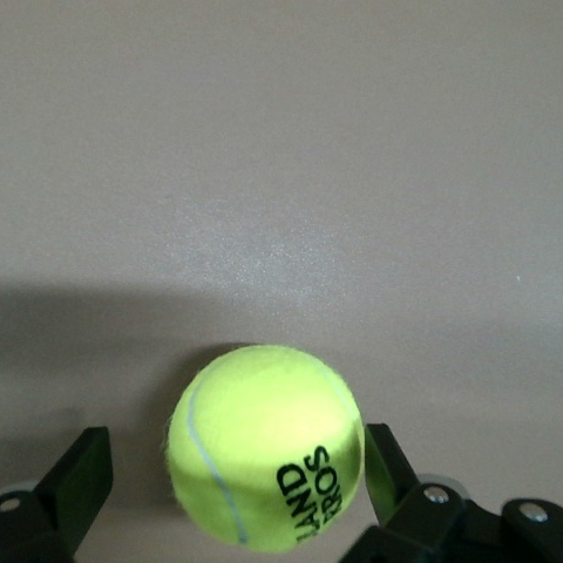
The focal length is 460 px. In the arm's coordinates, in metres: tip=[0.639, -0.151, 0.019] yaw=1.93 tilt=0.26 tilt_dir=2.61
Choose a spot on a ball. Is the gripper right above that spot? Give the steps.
Ball: at (266, 458)
Where the gripper would land: (238, 448)
Gap right in the image ≈ 0.002 m
Gap up in the image ≈ 0.009 m, ignoring height (the point only appears below the landing spot because of the viewpoint)
Image right, in the arm's axes = (cos(yaw), sin(yaw)) = (cos(1.93), sin(1.93)) = (-0.352, 0.936)
Image up, in the arm's axes = (-sin(yaw), cos(yaw)) = (-0.936, -0.352)
Move = gap right × image right + gap up × image up = 0.002 × (-0.352, 0.936) + 0.009 × (-0.936, -0.352) = (-0.009, -0.001) m
New position = tip + move = (0.639, -0.151) + (-0.009, -0.001) = (0.630, -0.152) m
Length of the move = √((-0.009)² + (-0.001)²) = 0.009 m
Lined up (within 0.02 m)? 0.009 < 0.02, so yes
